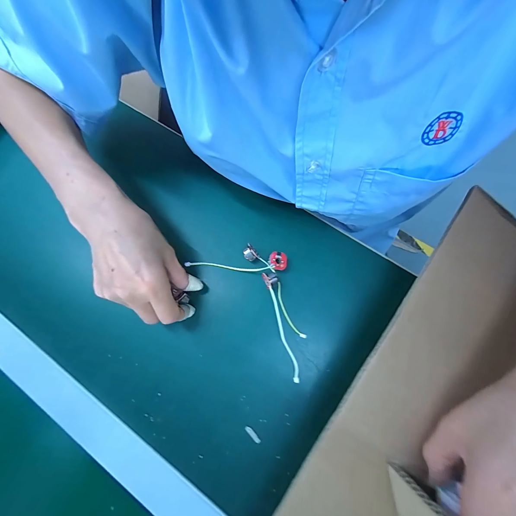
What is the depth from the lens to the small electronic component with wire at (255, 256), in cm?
28.3
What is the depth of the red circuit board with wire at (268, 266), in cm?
28.6
